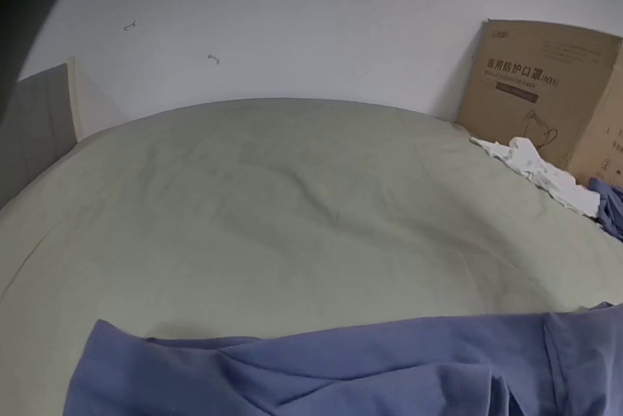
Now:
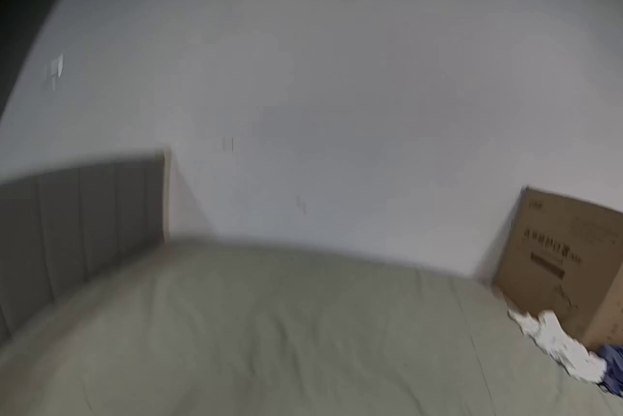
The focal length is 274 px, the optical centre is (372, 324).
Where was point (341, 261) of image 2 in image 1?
[260, 103]
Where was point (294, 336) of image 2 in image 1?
[161, 158]
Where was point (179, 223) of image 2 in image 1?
[90, 125]
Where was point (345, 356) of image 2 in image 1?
[215, 158]
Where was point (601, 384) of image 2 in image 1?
[596, 220]
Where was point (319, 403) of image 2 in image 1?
[152, 204]
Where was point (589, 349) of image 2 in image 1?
[577, 180]
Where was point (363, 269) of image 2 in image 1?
[285, 105]
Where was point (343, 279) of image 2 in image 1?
[254, 112]
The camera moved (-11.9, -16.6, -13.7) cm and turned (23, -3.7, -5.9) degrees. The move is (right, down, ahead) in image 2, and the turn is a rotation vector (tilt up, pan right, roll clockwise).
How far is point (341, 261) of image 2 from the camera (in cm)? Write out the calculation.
Same point in image 1: (260, 103)
Lens distortion: too large to triangulate
Depth by eye: about 96.6 cm
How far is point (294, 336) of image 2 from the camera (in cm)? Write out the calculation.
Same point in image 1: (161, 158)
Lens distortion: too large to triangulate
Depth by eye: about 50.9 cm
